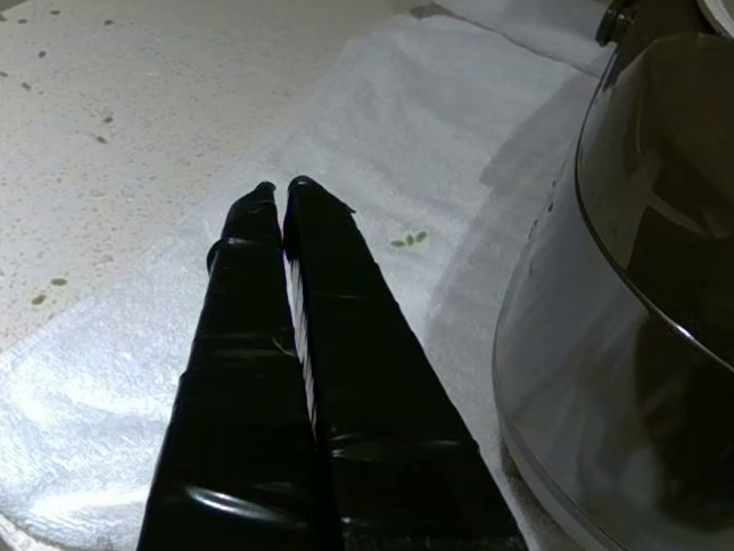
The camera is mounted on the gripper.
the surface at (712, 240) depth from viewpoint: 8.4 in
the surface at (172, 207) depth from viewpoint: 17.6 in
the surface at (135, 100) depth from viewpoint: 20.3 in
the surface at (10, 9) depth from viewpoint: 22.8 in
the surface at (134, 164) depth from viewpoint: 18.4 in
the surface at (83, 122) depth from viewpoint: 19.3 in
